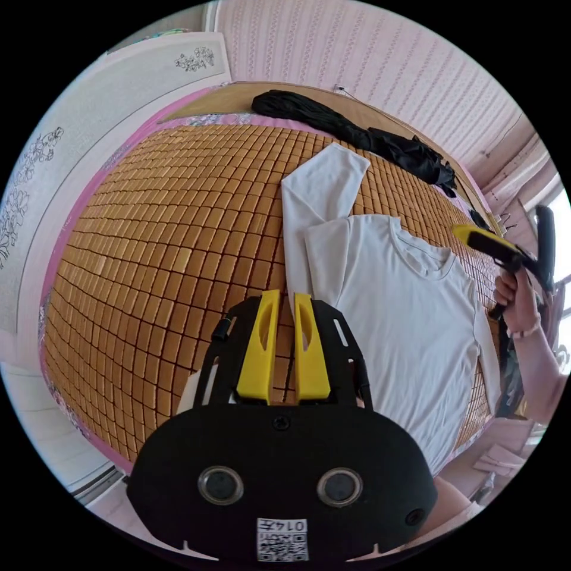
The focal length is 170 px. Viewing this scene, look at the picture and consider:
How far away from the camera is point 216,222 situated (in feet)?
0.919

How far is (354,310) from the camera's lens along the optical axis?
0.270 metres

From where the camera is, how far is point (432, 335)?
286 mm

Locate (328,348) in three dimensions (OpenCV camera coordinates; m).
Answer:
(0.020, 0.028, 0.078)

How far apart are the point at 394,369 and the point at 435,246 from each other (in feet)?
1.180

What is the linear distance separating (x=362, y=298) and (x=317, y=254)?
11.1 centimetres

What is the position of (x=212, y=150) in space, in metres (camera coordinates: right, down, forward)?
(-0.206, -0.389, 0.337)

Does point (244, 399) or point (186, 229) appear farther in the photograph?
point (186, 229)

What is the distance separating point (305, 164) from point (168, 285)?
405 millimetres

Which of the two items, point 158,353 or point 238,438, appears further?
point 158,353

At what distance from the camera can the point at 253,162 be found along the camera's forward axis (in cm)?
33.5

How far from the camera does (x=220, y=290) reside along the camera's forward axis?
0.249 meters

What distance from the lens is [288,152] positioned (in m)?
0.359

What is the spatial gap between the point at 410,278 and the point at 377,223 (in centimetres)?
13.7

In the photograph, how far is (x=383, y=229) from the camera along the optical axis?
0.314 m

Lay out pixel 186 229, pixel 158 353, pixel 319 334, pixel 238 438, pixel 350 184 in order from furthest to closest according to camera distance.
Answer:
pixel 350 184 > pixel 186 229 > pixel 158 353 > pixel 319 334 > pixel 238 438

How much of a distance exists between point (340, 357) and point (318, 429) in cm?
3.7

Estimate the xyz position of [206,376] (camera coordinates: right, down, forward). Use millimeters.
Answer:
(-36, 38, 64)

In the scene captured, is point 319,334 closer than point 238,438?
No

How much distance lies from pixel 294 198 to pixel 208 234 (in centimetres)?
18.2

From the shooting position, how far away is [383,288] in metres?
0.290

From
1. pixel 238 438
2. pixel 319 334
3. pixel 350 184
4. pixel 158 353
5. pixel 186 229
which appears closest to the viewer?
pixel 238 438

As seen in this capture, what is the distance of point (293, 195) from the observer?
0.311 meters
